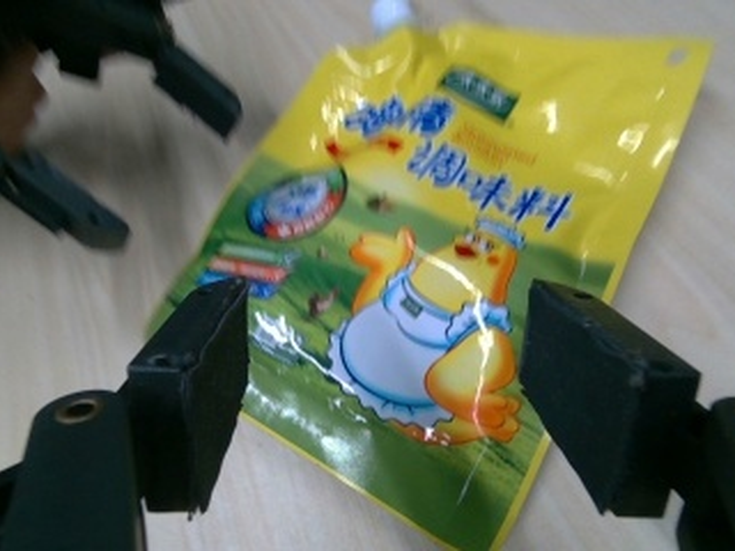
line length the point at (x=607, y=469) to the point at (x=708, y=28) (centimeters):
24.5
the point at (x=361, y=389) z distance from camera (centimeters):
15.4
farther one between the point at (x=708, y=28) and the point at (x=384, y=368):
point at (x=708, y=28)
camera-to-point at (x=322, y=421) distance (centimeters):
15.4
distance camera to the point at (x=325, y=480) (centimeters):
16.0
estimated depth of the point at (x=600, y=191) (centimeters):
18.8
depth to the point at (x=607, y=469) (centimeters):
7.5
